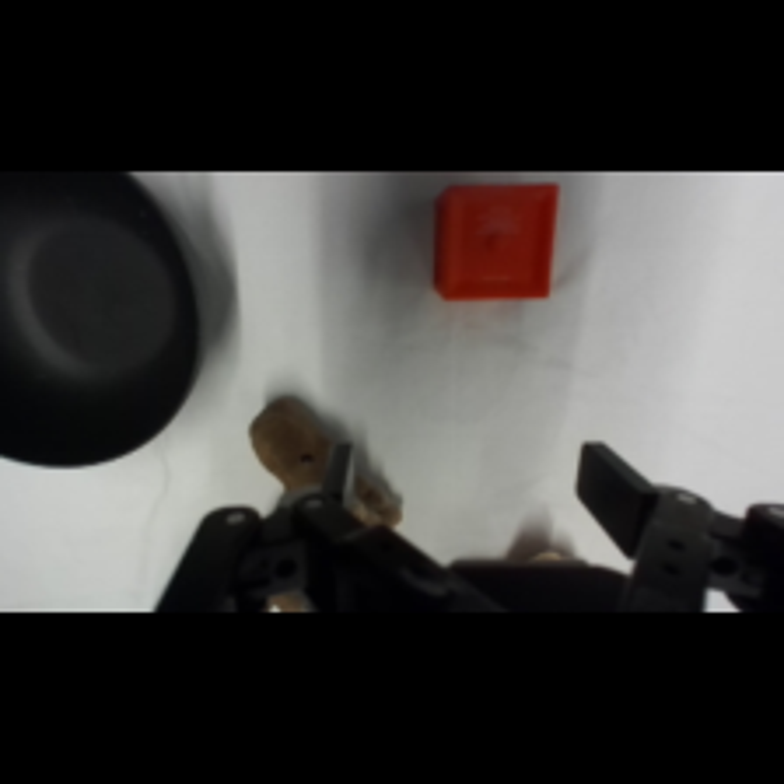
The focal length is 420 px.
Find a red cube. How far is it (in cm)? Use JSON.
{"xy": [495, 243], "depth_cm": 22.1}
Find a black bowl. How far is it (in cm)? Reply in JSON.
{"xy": [99, 323], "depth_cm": 27.2}
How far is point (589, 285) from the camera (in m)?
0.267
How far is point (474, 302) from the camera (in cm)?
27.0
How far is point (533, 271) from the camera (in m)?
0.225
